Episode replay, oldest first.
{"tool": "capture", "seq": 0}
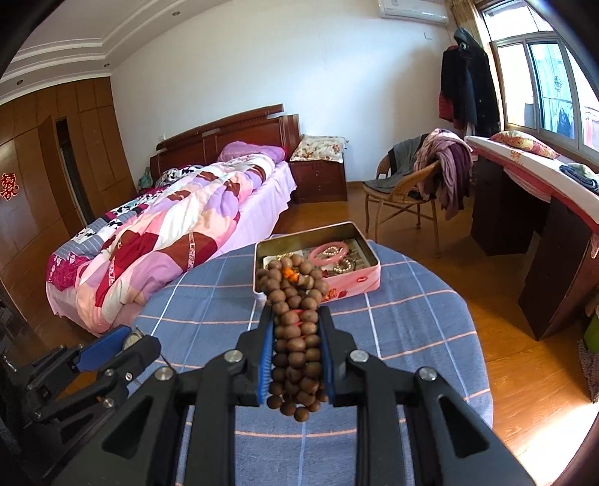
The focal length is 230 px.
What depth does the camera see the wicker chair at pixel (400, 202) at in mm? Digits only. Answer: 1109
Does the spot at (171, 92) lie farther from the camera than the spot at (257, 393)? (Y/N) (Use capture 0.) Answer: Y.
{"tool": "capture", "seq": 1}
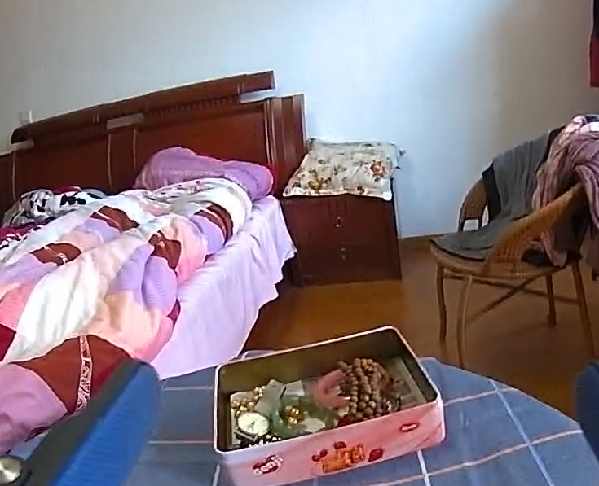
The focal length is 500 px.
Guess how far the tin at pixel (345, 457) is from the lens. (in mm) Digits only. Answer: 396
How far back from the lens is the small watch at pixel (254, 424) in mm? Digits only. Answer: 445
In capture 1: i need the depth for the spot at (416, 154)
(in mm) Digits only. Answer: 2559
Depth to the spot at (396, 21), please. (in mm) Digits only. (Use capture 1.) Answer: 2390
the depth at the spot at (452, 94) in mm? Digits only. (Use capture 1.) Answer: 2441
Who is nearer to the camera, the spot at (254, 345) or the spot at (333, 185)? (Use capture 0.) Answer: spot at (254, 345)
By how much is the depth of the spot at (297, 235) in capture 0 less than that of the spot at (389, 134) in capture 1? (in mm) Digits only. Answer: 2101
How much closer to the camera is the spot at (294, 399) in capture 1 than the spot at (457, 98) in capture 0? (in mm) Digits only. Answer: 760
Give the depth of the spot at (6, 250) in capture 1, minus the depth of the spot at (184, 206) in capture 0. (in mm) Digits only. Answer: 620
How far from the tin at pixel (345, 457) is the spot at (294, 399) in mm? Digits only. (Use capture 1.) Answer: 99
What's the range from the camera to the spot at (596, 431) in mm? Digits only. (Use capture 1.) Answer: 91
